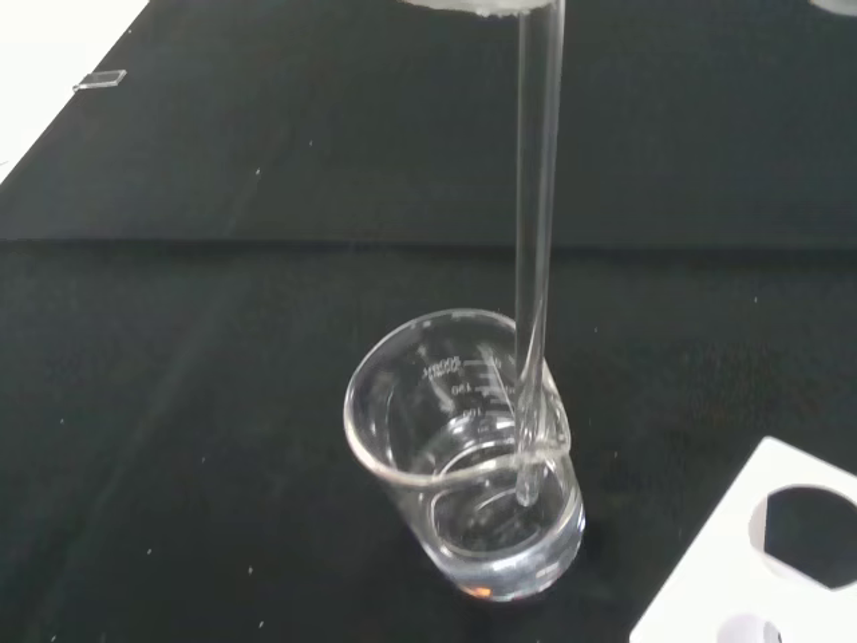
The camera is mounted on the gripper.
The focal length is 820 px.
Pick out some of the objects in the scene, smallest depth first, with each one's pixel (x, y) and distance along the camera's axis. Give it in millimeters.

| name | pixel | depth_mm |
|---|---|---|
| white rack with holes | [726, 588] | 210 |
| clear glass beaker | [429, 410] | 310 |
| small clear plastic piece | [106, 78] | 679 |

